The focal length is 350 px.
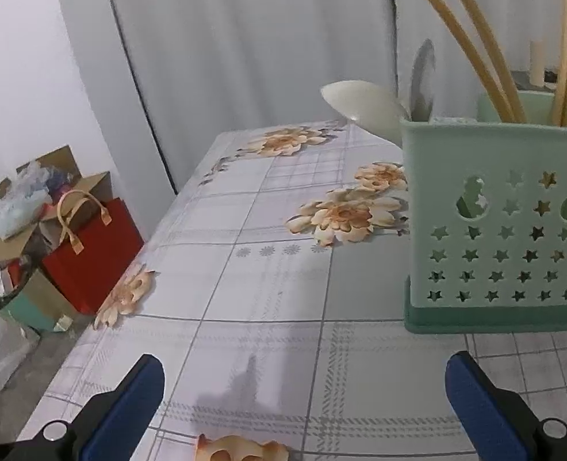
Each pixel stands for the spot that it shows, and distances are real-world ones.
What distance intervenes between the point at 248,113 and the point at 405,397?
4.299 feet

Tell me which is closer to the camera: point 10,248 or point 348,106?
point 348,106

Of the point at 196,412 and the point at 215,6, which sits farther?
the point at 215,6

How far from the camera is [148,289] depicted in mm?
324

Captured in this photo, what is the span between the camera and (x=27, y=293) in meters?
0.91

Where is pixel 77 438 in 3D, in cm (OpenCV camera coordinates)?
(-4.8, 4.6, 6.0)

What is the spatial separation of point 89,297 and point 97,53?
83.9 centimetres

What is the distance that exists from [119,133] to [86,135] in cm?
12.9

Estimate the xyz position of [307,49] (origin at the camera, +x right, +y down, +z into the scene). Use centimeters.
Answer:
(7.9, -65.4, 115.6)

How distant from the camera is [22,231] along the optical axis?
3.061 feet

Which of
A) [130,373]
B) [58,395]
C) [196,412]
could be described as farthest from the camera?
[58,395]

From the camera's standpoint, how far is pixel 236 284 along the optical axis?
30.3 cm

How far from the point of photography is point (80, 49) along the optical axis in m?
0.91

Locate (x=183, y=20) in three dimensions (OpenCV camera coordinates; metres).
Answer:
(-0.387, -0.798, 1.130)

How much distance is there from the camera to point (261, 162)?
19.77 inches

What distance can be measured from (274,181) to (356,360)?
27.8cm

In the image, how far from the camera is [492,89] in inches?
5.87

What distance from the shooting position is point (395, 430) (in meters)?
0.17

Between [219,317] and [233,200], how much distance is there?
187mm

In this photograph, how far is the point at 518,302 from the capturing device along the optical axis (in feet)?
0.60

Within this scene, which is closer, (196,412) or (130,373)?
(130,373)

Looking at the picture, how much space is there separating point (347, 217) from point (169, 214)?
0.753 ft

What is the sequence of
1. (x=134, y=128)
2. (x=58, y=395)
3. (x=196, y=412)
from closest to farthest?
(x=196, y=412) < (x=58, y=395) < (x=134, y=128)
